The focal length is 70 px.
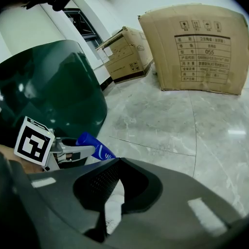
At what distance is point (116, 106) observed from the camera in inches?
22.09

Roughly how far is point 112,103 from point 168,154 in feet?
1.823

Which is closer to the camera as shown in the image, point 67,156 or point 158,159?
point 67,156

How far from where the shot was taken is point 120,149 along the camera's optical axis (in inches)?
12.65

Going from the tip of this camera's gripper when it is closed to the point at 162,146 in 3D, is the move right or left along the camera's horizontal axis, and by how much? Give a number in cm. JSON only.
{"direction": "right", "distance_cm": 15.3}

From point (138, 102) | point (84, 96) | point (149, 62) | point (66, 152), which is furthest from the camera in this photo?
point (149, 62)

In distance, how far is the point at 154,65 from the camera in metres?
0.619

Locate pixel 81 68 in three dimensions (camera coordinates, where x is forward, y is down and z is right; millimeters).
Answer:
(301, -300, -231)

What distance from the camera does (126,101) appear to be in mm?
544

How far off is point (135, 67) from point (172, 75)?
49.7 cm

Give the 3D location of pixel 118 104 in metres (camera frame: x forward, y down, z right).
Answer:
(0.571, -0.165, -0.044)

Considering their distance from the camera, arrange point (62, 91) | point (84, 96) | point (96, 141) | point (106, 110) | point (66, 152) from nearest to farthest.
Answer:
point (66, 152), point (96, 141), point (62, 91), point (84, 96), point (106, 110)

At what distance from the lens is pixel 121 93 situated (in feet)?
2.200

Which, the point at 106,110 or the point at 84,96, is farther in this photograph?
the point at 106,110

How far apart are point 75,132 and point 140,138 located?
1.042 ft

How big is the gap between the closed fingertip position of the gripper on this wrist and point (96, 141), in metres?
0.132

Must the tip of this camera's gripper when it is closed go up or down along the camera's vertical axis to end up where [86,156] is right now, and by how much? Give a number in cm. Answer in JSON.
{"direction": "down", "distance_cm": 3.9}

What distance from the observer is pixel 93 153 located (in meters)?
0.204

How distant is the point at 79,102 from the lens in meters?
0.332

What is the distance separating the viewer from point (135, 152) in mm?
285

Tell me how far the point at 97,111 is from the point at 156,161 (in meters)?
0.413

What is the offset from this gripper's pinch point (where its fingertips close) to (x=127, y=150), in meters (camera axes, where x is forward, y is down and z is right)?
(0.198, 0.060, 0.025)

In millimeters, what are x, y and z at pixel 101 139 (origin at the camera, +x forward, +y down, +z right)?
(413, 87, -134)

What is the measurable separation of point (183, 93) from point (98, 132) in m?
0.576

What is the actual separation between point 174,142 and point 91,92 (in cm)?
48.0

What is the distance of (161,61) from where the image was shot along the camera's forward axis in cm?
28.9
